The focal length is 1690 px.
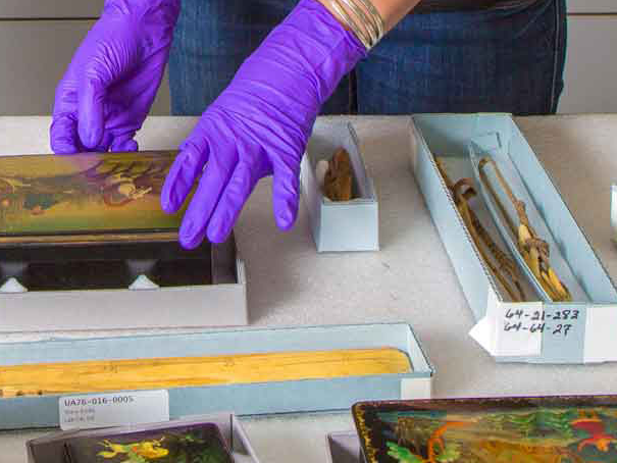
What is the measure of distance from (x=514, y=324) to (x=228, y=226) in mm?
215

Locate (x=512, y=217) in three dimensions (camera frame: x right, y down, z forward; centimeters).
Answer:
(15, -1, 128)

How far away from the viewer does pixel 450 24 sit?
164cm

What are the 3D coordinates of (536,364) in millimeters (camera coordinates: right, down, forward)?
(142, 84, 1107)

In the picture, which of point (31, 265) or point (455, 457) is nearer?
point (455, 457)

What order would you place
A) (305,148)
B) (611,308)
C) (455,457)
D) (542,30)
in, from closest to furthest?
(455,457) < (611,308) < (305,148) < (542,30)

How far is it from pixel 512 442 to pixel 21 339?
0.37 meters

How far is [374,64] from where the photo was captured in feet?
5.50

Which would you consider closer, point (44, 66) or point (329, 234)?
point (329, 234)

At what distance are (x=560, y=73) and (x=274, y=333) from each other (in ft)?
2.64

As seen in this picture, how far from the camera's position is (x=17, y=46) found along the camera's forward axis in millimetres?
3010

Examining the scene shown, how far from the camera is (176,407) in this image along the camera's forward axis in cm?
100

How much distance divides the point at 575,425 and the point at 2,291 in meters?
0.39

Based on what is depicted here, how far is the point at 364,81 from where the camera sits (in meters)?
1.69

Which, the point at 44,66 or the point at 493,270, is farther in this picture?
the point at 44,66

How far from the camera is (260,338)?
107cm

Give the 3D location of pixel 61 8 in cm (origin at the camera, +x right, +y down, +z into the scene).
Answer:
(-44, -40, 299)

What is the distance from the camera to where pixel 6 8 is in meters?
2.97

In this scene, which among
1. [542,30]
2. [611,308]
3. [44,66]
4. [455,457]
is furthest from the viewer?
[44,66]

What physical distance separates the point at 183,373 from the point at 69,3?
2033mm

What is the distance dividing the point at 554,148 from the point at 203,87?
16.0 inches

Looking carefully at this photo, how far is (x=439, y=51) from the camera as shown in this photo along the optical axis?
5.42 ft

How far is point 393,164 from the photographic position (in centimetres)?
145
